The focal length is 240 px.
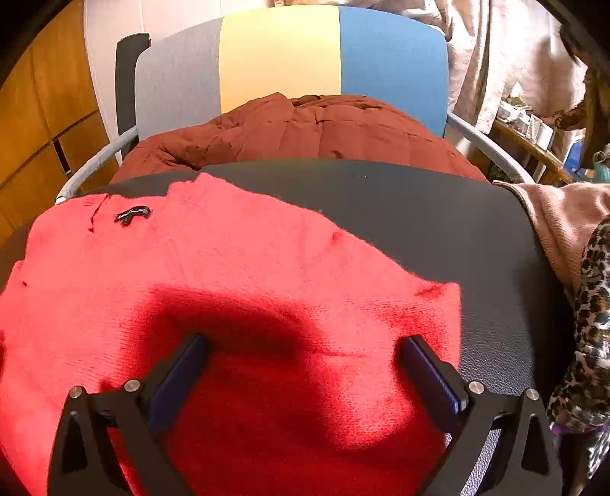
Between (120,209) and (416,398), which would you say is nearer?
(416,398)

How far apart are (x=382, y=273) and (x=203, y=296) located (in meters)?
0.101

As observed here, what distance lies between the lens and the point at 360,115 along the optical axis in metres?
0.335

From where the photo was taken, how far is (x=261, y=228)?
157mm

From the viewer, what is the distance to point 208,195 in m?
0.178

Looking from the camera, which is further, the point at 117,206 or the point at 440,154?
the point at 440,154

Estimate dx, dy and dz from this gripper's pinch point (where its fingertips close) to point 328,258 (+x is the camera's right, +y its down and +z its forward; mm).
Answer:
(13, -41, 13)

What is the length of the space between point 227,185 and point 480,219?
247mm

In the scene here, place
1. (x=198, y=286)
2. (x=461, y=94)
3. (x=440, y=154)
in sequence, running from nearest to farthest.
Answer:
(x=198, y=286) → (x=440, y=154) → (x=461, y=94)

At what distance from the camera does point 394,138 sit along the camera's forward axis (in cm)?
31.1

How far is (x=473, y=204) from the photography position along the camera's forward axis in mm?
203

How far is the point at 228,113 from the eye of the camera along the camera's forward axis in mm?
437

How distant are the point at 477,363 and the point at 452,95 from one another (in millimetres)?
990

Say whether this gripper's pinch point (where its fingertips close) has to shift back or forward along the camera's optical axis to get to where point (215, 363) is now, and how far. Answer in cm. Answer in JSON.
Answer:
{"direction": "back", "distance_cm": 2.7}

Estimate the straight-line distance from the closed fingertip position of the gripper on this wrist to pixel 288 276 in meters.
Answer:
0.033

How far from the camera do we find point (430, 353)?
0.282 feet

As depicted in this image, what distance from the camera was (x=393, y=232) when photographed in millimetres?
172

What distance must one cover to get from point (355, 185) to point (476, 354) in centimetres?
17.8

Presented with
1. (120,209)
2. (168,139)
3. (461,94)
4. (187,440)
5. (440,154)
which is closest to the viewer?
(187,440)

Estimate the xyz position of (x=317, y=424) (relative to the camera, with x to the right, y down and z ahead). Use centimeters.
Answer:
(0.6, 6.7, 8.3)

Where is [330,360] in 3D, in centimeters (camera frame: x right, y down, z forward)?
(1.1, 4.1, 9.6)

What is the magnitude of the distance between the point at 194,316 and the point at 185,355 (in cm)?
2.6

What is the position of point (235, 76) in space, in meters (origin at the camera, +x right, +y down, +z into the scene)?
(-0.213, -0.590, 0.526)

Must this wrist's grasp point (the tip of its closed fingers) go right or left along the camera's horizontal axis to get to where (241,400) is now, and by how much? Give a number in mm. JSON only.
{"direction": "left", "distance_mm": 29}

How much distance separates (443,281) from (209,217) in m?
0.174

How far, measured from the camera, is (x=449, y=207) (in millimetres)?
196
